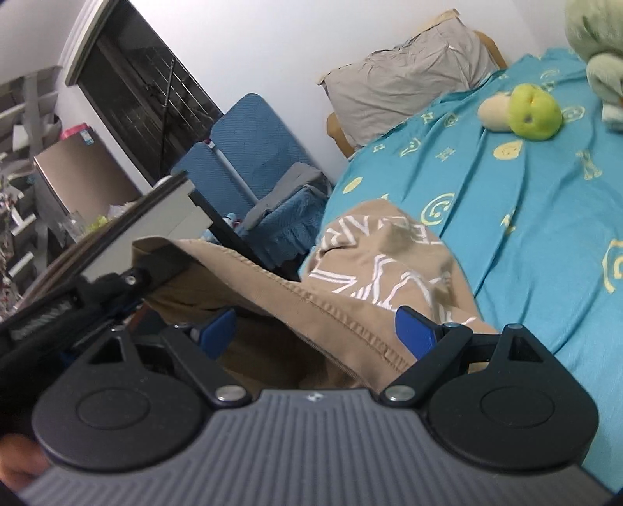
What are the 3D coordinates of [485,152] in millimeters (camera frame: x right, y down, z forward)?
(325, -173, 472)

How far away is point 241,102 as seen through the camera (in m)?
1.316

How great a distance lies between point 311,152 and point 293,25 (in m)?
0.656

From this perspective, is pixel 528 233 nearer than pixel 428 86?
Yes

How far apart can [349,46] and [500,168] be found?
996mm

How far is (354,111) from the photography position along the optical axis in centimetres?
103.5

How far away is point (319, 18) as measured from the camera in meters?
1.006

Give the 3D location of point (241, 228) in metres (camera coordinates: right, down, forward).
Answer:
(-0.337, -0.060, 1.262)

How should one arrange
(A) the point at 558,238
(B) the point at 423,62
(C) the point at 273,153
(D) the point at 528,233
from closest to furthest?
(A) the point at 558,238 < (D) the point at 528,233 < (B) the point at 423,62 < (C) the point at 273,153

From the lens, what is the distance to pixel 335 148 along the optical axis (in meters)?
1.354

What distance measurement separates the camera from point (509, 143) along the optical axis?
0.434 metres

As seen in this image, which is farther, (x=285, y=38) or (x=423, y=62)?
(x=285, y=38)

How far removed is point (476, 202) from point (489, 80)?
743 millimetres

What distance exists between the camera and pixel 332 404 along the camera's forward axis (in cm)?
5.4

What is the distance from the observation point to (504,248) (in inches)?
11.21

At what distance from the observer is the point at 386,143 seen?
2.942 feet

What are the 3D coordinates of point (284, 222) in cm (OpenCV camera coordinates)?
(-13.3, -7.8, 115.7)

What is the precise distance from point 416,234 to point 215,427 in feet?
1.129

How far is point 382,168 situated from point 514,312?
59.6 cm

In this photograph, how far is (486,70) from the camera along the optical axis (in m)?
0.788

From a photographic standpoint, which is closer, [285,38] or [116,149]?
[285,38]

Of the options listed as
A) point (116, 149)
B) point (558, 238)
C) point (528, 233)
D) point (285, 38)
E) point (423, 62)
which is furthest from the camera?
point (116, 149)

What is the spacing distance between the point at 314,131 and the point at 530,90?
3.544 feet
